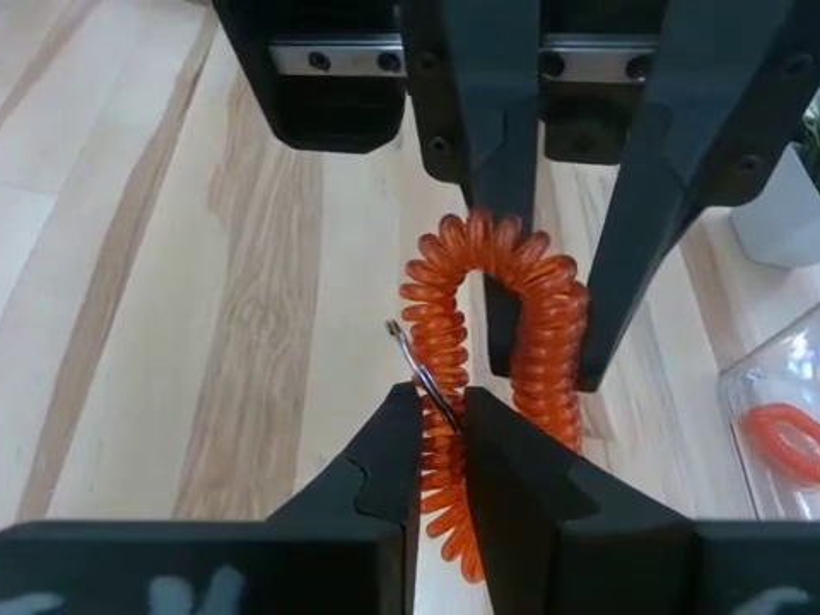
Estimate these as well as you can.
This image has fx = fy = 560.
I need to move sideways to line up with the orange-red coil seen at (808,467), and the move is 24.4 cm right.
